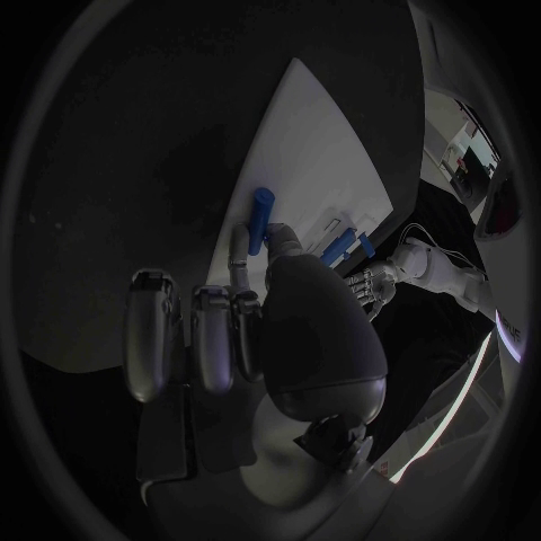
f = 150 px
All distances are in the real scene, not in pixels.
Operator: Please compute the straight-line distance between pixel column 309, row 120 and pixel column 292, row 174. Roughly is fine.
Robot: Around 36mm.
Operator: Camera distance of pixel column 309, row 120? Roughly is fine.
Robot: Around 78mm.
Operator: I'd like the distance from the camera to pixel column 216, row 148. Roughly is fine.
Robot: Around 76mm.
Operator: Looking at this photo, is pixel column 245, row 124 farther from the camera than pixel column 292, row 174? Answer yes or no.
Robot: No.
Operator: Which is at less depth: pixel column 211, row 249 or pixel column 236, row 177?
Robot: Pixel column 236, row 177.
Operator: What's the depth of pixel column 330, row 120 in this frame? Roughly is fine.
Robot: Around 81mm.
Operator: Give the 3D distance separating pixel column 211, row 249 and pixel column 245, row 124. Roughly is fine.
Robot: Around 93mm.
